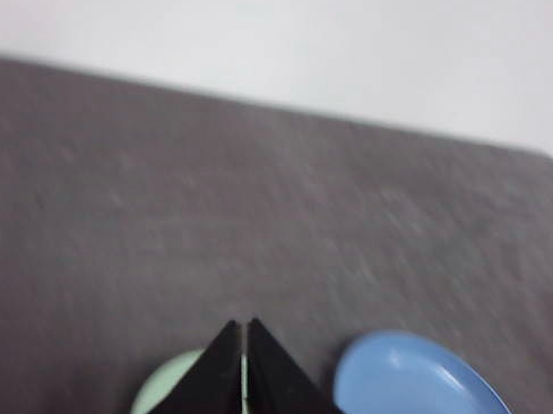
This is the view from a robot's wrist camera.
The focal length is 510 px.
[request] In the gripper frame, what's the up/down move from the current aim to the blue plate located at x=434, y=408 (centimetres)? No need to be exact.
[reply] 28 down
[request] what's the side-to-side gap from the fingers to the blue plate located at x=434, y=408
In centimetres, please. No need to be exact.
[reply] 18 right
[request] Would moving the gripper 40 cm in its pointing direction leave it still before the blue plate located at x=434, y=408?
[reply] No.
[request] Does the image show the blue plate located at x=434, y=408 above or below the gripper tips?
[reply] Below.
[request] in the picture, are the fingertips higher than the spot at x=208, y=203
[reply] No.
